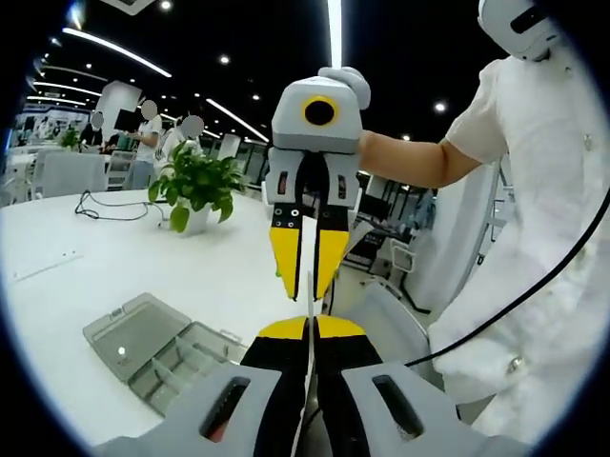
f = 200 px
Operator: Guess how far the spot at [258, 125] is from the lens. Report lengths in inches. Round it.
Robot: 184 in
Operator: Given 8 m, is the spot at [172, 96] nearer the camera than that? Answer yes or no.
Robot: yes
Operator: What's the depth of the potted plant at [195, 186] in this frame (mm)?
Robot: 559 mm
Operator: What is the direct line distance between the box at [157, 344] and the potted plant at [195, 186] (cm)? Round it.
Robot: 50 cm
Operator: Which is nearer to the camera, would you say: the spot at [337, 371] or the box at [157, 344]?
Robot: the spot at [337, 371]
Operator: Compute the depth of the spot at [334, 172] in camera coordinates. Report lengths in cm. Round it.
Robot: 16 cm
